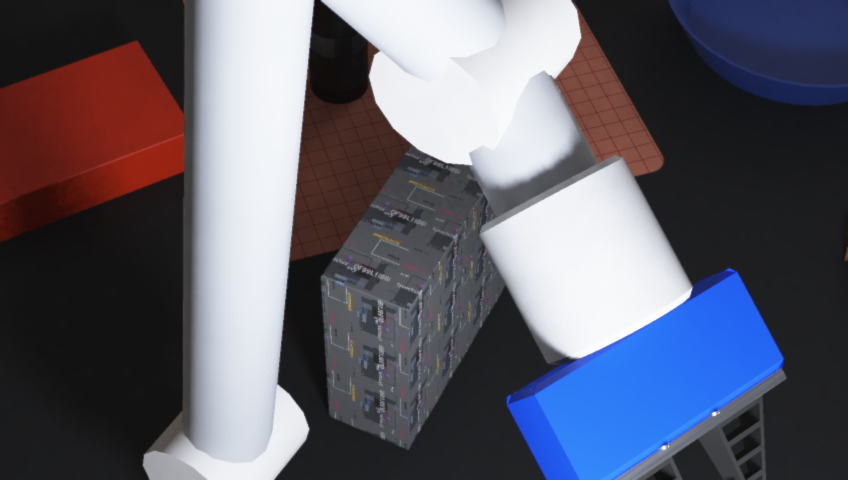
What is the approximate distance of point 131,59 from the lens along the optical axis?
1348 mm

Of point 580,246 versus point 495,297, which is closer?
point 580,246

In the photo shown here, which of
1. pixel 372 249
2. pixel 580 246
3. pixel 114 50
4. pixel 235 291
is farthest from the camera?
pixel 114 50

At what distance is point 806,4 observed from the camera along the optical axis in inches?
57.23

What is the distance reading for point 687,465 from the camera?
115.6 cm

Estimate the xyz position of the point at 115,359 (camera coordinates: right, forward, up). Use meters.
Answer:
(-0.225, 1.209, -0.087)

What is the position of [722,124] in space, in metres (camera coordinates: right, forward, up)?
(0.246, 1.365, 0.095)

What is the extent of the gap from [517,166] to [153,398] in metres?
0.531

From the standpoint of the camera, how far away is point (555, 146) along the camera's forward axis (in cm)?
73.6

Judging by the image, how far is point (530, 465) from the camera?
3.788 feet

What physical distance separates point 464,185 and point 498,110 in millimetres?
382

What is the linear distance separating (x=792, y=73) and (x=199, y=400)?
0.694m

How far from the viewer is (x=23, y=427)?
3.840 feet

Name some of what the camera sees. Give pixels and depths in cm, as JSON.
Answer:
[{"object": "box", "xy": [407, 297], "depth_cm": 104.3}]

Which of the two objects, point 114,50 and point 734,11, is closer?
point 114,50

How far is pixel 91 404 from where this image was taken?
118.3cm

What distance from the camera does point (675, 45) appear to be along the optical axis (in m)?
1.425

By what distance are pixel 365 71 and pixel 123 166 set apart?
0.218 metres
